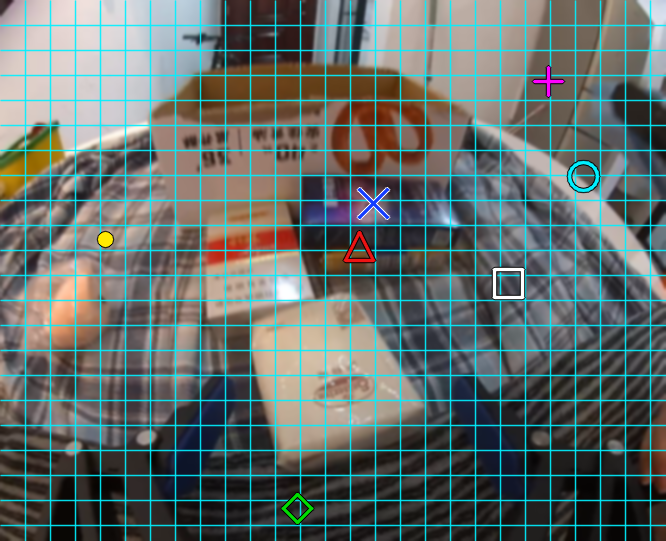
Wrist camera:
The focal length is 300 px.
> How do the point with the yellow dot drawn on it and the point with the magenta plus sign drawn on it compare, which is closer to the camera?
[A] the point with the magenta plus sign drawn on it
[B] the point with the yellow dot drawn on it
[B] the point with the yellow dot drawn on it
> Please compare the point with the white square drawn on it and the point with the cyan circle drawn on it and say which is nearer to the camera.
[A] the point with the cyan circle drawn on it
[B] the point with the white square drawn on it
[B] the point with the white square drawn on it
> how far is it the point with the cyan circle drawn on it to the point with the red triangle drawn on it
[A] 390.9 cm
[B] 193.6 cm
[B] 193.6 cm
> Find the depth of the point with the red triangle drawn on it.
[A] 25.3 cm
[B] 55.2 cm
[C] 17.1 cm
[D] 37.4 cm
[C] 17.1 cm
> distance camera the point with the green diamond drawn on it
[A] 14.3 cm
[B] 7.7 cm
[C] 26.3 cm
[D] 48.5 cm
[B] 7.7 cm
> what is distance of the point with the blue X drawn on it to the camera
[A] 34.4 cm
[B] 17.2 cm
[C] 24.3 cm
[B] 17.2 cm
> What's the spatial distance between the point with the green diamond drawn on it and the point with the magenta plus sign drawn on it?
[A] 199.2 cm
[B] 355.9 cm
[A] 199.2 cm
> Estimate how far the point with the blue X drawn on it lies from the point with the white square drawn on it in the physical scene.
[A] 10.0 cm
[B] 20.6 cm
[A] 10.0 cm
